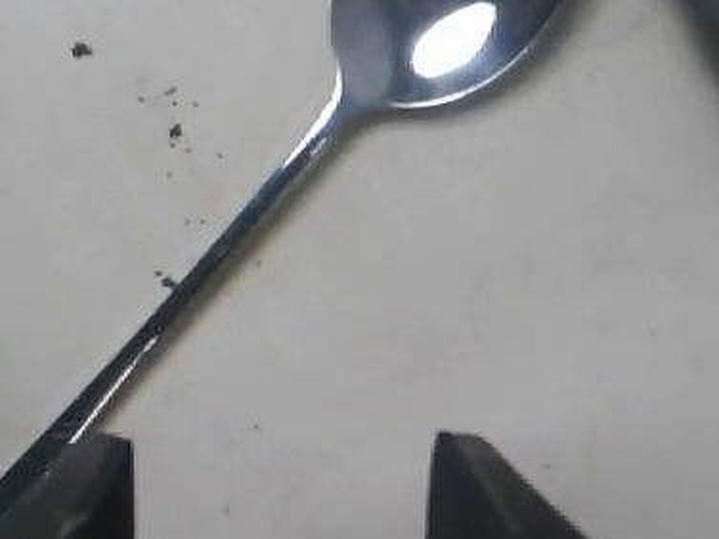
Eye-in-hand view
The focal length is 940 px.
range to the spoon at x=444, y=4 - 179 millimeters
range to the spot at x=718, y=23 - 182 millimeters
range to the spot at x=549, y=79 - 183 millimeters
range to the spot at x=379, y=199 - 184 millimeters
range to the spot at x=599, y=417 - 186 millimeters
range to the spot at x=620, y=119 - 184 millimeters
